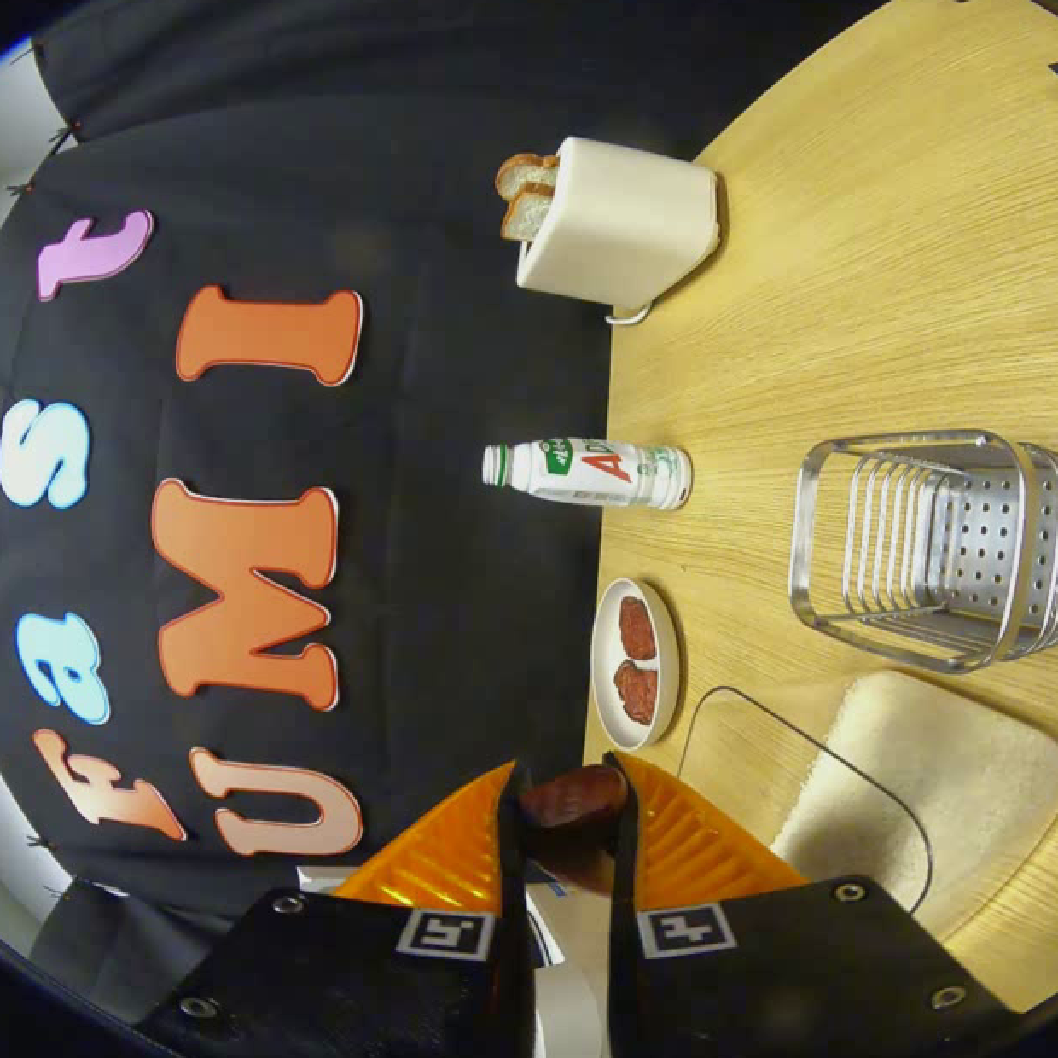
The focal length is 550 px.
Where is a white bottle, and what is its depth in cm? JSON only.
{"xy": [574, 468], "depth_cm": 45.2}
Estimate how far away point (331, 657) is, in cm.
73.4
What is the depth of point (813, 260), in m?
0.299
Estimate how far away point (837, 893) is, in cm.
6.3
